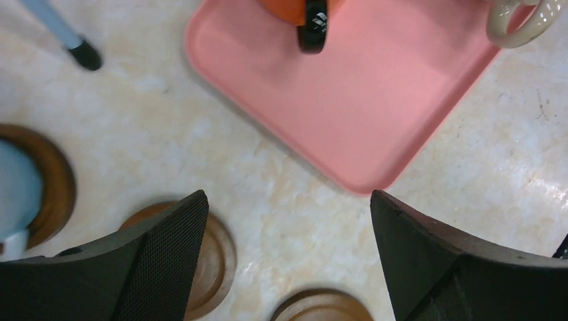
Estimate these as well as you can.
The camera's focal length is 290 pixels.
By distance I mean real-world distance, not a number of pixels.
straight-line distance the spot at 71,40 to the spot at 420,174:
30.5 cm
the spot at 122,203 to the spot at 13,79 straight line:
13.4 cm
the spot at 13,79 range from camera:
23.8 cm
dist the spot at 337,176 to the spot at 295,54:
11.3 cm
